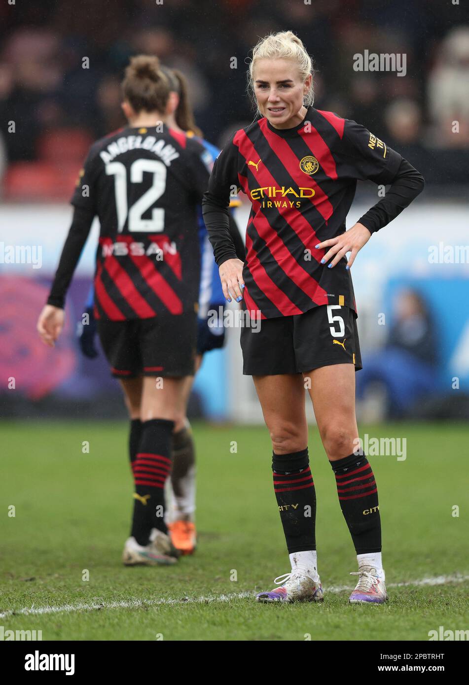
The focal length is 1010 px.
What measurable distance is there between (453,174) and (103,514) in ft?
23.8

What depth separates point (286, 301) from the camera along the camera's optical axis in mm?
3365

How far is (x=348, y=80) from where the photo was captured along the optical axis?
12.9m

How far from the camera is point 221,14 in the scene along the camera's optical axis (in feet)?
45.8

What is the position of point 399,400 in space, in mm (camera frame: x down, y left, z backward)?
(606, -1729, -10617)

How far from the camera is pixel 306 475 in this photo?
3516 mm

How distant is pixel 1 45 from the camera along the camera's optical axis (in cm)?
1353

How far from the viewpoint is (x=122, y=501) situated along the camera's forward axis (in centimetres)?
645

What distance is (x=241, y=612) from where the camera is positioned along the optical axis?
313cm

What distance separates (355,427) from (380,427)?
7.03 metres

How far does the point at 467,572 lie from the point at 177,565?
1218 mm

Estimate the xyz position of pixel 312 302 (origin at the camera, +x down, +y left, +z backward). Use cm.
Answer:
(-13, -26, -333)

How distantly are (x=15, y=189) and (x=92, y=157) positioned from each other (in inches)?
288

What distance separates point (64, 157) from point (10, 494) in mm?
6686

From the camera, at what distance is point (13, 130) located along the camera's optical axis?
12.7 metres

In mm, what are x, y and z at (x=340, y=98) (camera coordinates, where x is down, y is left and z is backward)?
(-3040, -1316, -12648)

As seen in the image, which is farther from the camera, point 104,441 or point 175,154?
point 104,441

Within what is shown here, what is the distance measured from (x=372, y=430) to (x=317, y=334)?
6.79 m

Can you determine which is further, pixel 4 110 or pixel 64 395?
pixel 4 110

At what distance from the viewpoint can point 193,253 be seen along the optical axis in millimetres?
4645

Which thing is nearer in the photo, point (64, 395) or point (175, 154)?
point (175, 154)
